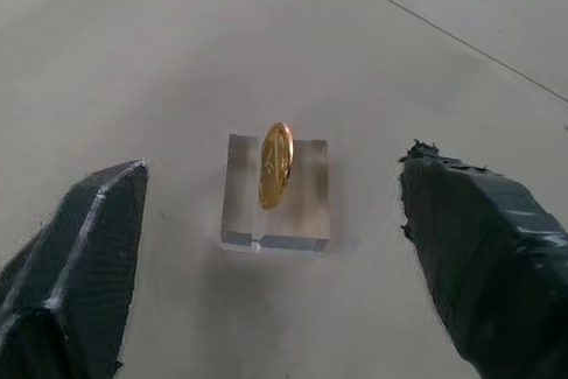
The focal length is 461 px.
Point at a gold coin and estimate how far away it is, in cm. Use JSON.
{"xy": [274, 164], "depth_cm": 11.6}
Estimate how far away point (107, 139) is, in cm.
14.3
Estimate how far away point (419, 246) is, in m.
0.092
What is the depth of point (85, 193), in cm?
7.8
